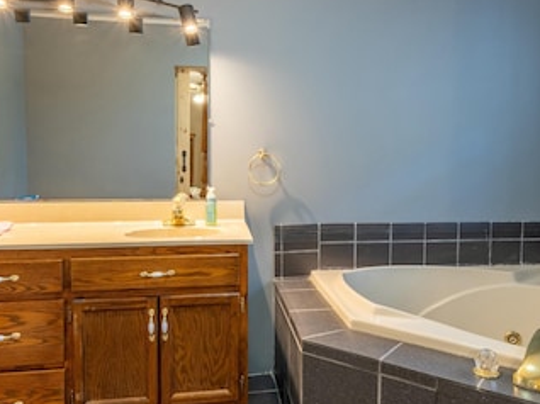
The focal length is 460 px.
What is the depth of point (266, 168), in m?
2.338
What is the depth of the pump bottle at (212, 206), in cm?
219.5
